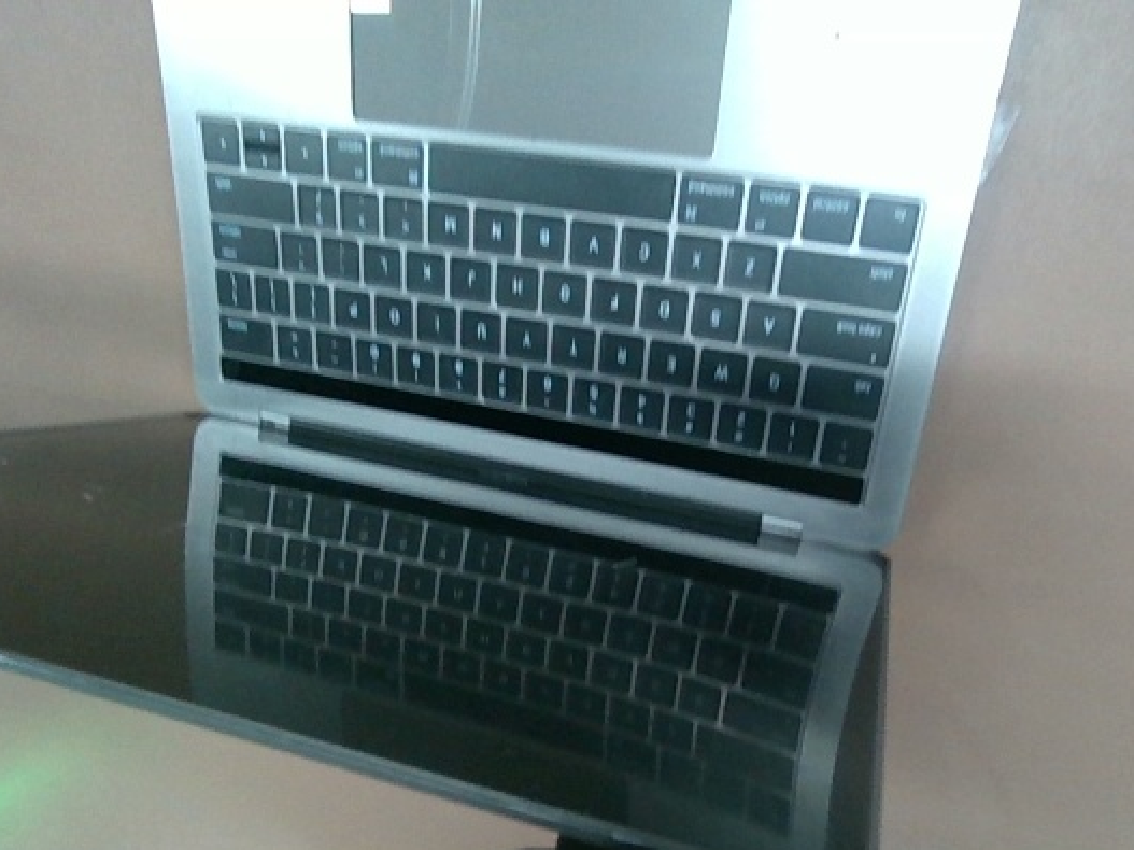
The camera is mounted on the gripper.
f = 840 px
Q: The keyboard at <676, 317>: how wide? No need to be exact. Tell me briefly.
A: Side to side, the width of the keyboard at <676, 317> is about 4 inches.
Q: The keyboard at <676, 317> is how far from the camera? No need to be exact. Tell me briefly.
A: The distance between the lens and the keyboard at <676, 317> is 11 inches.
